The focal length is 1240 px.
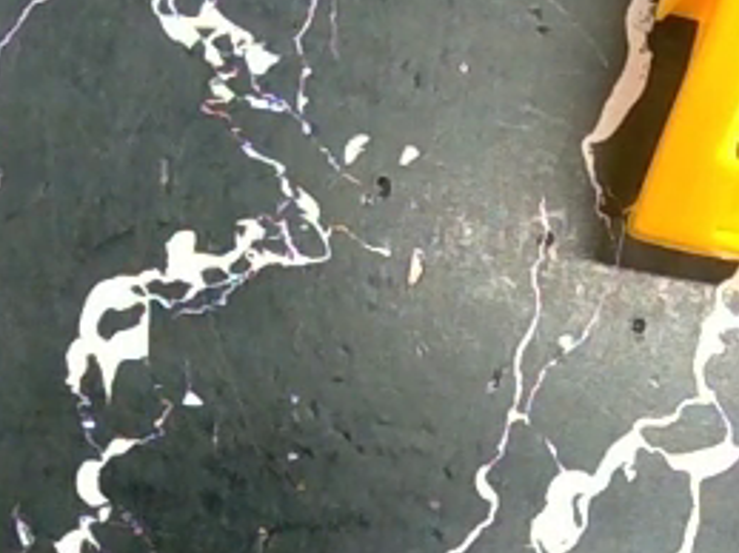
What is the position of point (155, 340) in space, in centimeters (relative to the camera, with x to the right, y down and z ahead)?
(-4.6, 1.5, 27.2)

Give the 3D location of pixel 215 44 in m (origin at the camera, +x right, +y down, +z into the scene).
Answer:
(-0.033, -0.049, 0.277)

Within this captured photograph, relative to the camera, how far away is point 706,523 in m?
0.268

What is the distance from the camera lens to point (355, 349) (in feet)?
0.891

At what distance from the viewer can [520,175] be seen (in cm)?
27.4

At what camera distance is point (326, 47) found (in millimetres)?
277

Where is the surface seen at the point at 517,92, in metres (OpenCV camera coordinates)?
(0.033, -0.039, 0.276)

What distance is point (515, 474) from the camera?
0.269m

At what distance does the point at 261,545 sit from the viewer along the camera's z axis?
0.268 meters

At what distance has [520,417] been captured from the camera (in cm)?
27.0

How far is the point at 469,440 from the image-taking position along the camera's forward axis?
0.270 meters

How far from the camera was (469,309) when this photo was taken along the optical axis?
27.2 centimetres

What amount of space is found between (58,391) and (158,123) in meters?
0.062

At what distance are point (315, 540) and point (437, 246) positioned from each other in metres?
0.070
